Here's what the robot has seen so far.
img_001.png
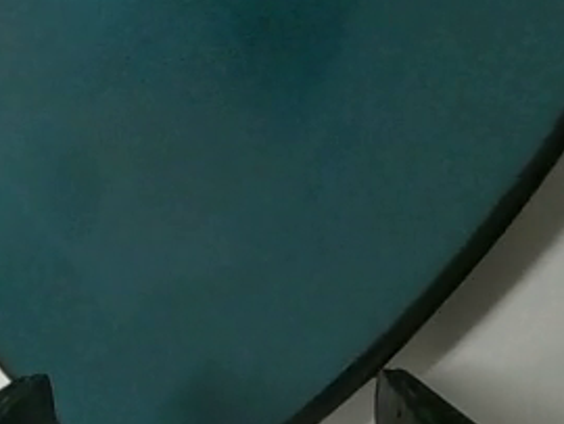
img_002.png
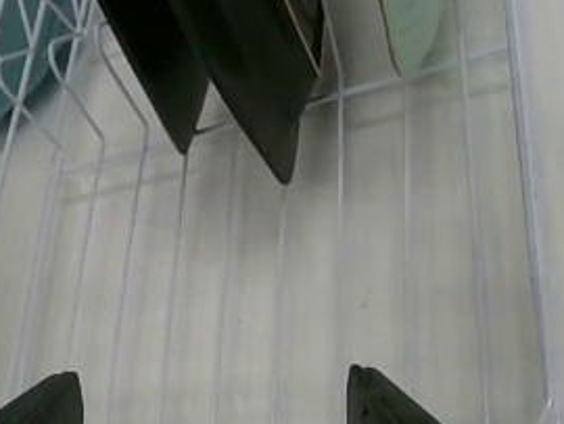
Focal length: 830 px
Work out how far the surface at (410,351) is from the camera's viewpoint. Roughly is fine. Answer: About 35 centimeters
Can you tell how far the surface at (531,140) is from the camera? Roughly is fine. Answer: About 38 centimeters
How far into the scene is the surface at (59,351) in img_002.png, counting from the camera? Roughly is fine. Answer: About 45 centimeters
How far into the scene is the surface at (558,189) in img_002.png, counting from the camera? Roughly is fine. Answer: About 36 centimeters
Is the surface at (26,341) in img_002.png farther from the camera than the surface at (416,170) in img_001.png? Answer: Yes
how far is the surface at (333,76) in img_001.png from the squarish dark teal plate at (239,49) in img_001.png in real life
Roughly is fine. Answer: About 2 centimeters
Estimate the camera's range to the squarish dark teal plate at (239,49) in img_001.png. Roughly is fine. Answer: About 15 centimeters
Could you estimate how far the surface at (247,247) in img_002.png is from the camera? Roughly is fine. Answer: About 42 centimeters
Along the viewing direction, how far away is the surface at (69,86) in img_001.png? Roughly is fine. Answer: About 18 centimeters
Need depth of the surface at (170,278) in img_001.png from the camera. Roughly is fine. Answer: About 18 centimeters
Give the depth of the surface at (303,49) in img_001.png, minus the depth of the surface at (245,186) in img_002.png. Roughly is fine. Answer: -30 centimeters
